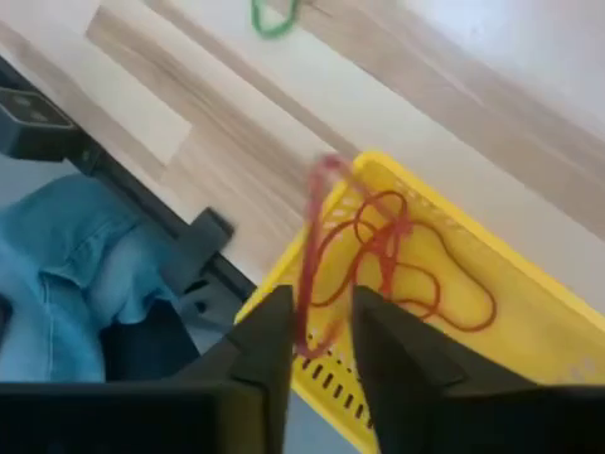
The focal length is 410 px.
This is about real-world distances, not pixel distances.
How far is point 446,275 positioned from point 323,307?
0.072m

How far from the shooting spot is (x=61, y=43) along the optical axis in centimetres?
29.1

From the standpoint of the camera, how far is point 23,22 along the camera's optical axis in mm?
299

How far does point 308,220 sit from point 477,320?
109mm

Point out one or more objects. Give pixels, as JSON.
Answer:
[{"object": "yellow bin", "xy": [535, 296]}, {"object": "red band", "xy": [313, 252]}]

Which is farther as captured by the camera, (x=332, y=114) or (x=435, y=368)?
(x=332, y=114)

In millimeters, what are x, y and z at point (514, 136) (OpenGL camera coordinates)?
(108, 46, -213)

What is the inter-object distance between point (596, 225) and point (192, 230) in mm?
225

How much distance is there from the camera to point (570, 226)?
21.0 cm

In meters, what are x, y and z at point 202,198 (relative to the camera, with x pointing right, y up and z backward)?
(-0.066, 0.019, -0.268)

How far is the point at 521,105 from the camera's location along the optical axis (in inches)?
8.32

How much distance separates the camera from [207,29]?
0.257m

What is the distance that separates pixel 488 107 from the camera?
0.216 metres

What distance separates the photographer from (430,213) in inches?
8.80

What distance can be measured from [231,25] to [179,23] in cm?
3.8

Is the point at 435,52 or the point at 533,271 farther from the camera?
the point at 435,52

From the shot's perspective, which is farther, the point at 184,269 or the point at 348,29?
the point at 184,269

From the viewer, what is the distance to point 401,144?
230mm
